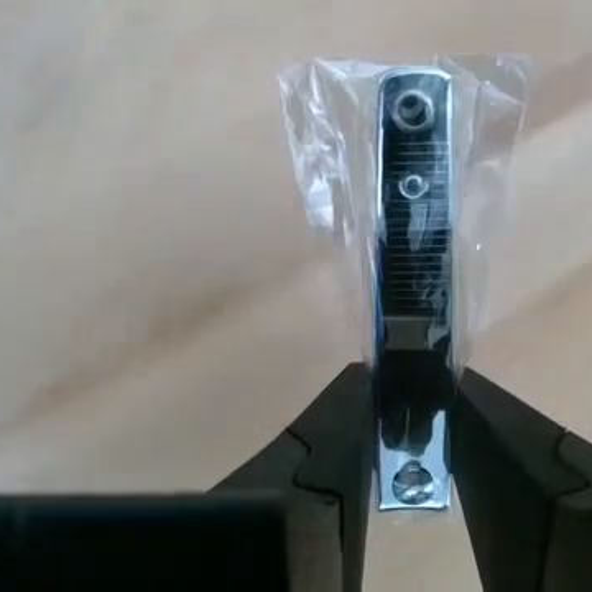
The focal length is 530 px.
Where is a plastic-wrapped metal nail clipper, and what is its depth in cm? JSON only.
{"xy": [403, 130], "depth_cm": 8.5}
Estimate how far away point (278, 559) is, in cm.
3.6
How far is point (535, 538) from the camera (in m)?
0.06
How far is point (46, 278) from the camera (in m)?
0.13
